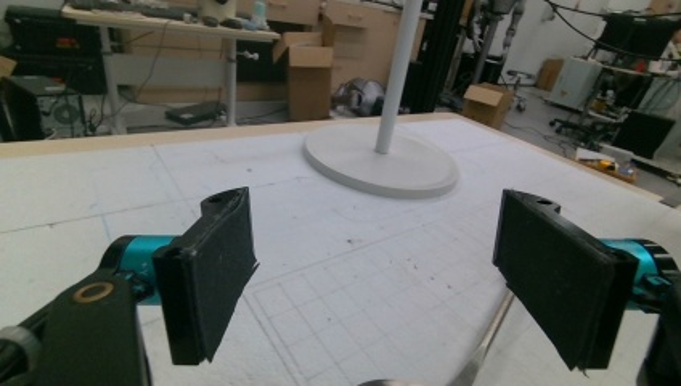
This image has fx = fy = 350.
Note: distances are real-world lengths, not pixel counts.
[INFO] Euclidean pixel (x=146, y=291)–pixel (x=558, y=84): 5.08m
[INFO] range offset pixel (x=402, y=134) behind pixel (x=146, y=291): 0.48m
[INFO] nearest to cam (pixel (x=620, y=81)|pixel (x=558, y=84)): pixel (x=620, y=81)
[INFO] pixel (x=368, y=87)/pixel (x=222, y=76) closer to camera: pixel (x=222, y=76)
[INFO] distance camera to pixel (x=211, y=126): 2.18m
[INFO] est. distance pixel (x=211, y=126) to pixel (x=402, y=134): 1.90m
